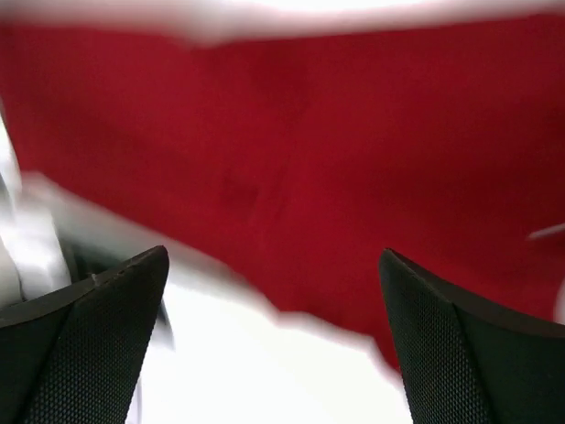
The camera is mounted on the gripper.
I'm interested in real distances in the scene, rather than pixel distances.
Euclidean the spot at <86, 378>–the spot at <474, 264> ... 9 in
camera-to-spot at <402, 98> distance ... 9 in
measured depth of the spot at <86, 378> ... 4 in
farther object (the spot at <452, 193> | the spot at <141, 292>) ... the spot at <452, 193>
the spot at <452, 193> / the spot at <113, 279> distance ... 8 in
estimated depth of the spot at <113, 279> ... 4 in
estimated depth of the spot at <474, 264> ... 10 in
